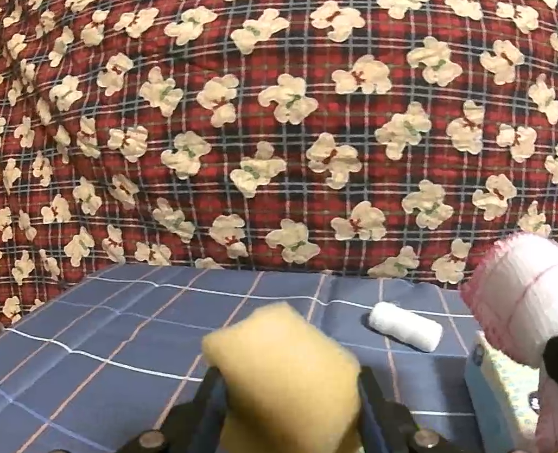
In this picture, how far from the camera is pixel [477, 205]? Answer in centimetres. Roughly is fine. 42 cm
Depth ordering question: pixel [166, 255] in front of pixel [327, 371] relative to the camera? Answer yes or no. No
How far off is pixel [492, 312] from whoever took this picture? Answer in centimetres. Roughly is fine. 12 cm
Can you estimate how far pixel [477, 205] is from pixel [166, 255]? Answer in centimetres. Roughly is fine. 51 cm
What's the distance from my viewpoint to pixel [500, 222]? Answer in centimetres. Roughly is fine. 43 cm
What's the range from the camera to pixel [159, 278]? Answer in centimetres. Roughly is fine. 48 cm
